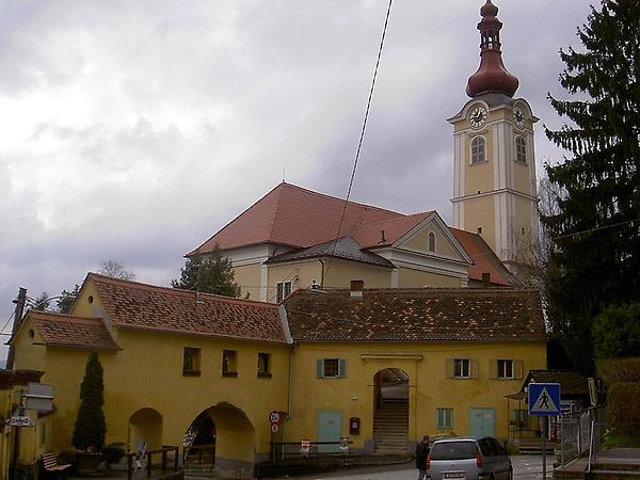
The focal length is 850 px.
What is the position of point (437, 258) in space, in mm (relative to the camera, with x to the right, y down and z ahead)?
(8118, 1286, 58500)

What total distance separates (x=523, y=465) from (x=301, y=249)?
28844 mm

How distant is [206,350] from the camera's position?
117 ft

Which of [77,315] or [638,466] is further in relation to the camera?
[77,315]

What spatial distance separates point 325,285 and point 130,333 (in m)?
21.0

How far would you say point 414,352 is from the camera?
125 feet

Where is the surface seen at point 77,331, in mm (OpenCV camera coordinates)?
(-8911, 3349, 31188)

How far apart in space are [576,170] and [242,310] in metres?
16.2

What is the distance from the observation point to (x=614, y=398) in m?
23.0

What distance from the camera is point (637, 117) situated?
30156 millimetres

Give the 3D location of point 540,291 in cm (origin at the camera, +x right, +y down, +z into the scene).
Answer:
(1093, 257, 4216)

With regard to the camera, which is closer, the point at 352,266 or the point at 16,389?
the point at 16,389

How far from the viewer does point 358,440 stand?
37969 mm

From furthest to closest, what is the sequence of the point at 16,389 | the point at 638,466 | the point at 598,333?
the point at 598,333
the point at 16,389
the point at 638,466

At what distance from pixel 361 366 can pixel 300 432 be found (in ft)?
13.5

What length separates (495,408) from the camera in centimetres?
3688

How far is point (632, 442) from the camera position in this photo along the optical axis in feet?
74.5

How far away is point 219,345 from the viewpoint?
36.5m

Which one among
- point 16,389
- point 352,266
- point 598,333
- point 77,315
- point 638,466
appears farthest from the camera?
point 352,266

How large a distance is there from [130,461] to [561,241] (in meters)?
17.1

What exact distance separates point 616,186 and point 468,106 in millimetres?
46817

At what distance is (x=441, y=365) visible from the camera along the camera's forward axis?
37969mm

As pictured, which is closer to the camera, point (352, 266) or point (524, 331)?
point (524, 331)
